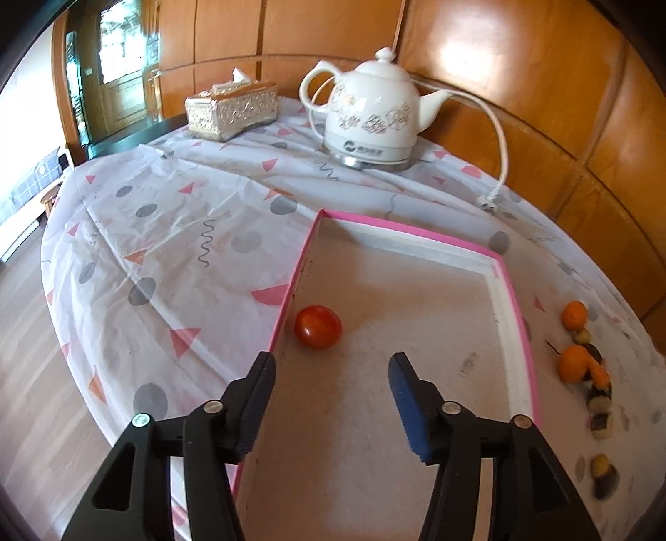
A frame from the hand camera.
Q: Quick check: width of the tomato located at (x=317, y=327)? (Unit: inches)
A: 1.2
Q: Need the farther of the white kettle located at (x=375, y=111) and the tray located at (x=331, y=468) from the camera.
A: white kettle
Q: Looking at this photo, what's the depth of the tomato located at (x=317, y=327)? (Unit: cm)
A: 15.8
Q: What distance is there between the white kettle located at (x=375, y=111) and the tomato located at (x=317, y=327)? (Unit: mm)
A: 302
